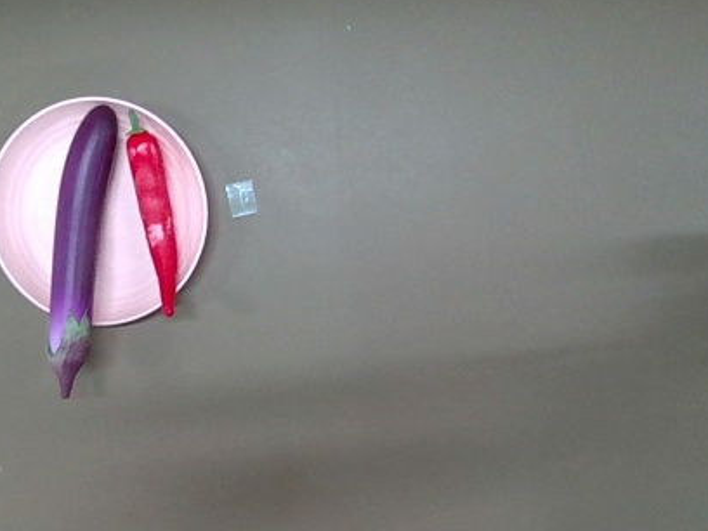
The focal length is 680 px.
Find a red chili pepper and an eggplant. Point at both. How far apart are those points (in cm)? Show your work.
Red chili pepper: at (143, 146), depth ≈ 57.3 cm
Eggplant: at (89, 163), depth ≈ 57.1 cm
Offset across the image ≈ 4.8 cm
Depth offset = 57.3 - 57.1 = 0.2 cm
Total distance = sqrt(offset across the image^2 + depth offset^2) = sqrt(4.8^2 + 0.2^2) = 4.8 cm
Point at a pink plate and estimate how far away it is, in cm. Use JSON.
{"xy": [23, 188], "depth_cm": 60.1}
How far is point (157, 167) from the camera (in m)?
0.579
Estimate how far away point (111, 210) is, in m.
0.607
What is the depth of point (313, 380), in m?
0.625
